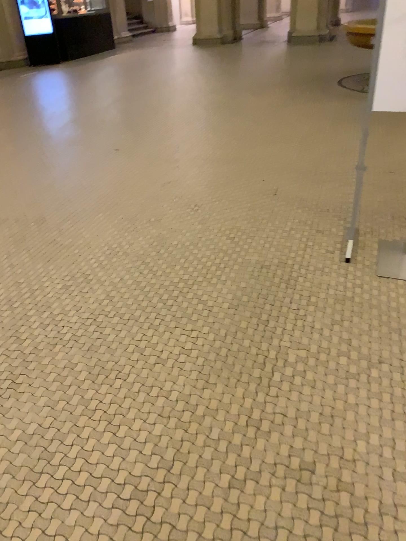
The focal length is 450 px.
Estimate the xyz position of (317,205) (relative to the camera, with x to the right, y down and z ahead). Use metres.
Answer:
(0.79, -0.41, 3.07)

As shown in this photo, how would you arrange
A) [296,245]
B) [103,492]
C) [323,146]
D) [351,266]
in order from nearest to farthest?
1. [103,492]
2. [351,266]
3. [296,245]
4. [323,146]

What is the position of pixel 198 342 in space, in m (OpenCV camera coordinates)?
(-0.01, 0.34, 1.93)

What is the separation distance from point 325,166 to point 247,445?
276 cm

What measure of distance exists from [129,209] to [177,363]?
5.38ft

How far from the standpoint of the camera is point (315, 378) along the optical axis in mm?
1721

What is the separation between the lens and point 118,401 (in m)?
1.67

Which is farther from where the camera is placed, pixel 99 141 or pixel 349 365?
pixel 99 141

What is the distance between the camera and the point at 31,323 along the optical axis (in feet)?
6.93

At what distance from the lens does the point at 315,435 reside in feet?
4.93

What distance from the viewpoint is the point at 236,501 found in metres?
1.32

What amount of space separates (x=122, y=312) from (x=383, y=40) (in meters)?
1.75

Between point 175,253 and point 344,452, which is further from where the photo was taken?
point 175,253

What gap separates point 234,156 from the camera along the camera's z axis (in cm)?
401

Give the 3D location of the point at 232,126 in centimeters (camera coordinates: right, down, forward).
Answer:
(33, -147, 478)

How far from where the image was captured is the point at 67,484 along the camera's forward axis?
1.39 metres

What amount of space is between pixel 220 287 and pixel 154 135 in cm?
287

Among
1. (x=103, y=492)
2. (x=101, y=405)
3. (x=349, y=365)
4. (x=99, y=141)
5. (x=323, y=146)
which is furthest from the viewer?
(x=99, y=141)

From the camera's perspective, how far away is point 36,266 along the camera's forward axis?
258cm

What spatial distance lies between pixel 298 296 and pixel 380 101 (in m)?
0.99

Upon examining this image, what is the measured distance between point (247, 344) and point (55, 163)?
3.04 meters

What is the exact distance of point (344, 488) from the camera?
1.34m

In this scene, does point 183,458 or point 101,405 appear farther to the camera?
point 101,405
